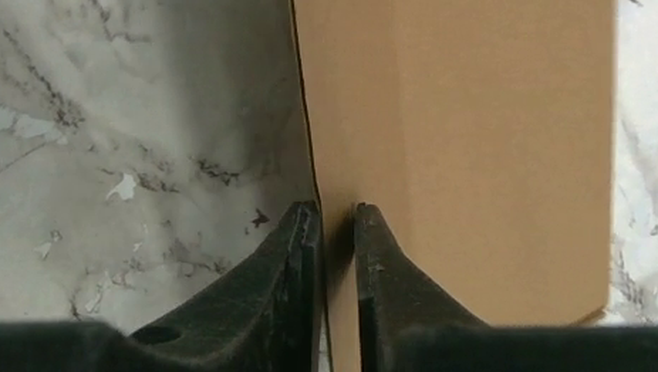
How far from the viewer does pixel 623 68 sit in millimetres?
289

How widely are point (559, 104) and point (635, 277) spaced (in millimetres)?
188

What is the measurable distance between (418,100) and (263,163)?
0.192 feet

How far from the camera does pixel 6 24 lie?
0.161 metres

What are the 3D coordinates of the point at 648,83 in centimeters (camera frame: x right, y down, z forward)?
(16.3, -5.2, 30.3)

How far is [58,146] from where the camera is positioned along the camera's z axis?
17.6 cm

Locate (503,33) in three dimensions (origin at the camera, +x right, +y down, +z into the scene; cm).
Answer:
(5.4, -4.7, 18.6)

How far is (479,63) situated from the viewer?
7.30 inches

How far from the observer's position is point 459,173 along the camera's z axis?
193mm

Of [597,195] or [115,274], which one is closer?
[115,274]

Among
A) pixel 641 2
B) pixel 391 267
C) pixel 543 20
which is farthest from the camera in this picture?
pixel 641 2

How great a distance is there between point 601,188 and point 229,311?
179 mm

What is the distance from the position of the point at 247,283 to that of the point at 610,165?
172mm

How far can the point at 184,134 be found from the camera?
0.632 ft

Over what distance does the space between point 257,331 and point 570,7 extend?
0.164 m

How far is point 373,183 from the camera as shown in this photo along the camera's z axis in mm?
171

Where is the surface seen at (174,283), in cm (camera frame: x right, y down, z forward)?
(-5.0, 3.1, 20.5)

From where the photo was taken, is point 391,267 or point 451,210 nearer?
point 391,267

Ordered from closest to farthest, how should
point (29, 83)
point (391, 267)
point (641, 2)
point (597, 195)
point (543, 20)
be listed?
point (391, 267) → point (29, 83) → point (543, 20) → point (597, 195) → point (641, 2)

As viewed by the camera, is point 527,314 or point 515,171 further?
point 527,314

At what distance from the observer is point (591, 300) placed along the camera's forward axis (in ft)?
0.777

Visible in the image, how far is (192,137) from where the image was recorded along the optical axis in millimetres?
194

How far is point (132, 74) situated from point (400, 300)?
0.409 feet
